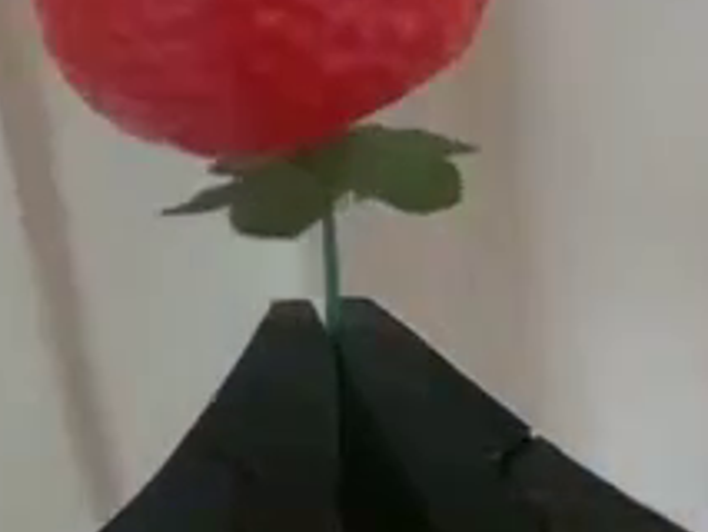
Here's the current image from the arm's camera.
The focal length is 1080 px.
Could you check if the spot at (164, 310) is closer to the camera than 9.1 cm?
A. No
B. Yes
A
Depth of the spot at (307, 387) from the viewer?
A. 4.4 cm
B. 16.5 cm
C. 32.0 cm
D. 8.5 cm
D
The spot at (211, 347) is how far from the camera?
A. 30.0 cm
B. 11.0 cm
C. 18.2 cm
D. 6.7 cm
C
is the camera less than 9 cm away from the spot at (603, 147)
A. No
B. Yes
A
i need the depth for the spot at (553, 211)
A. 17.7 cm
B. 3.7 cm
C. 8.1 cm
D. 1.7 cm
A
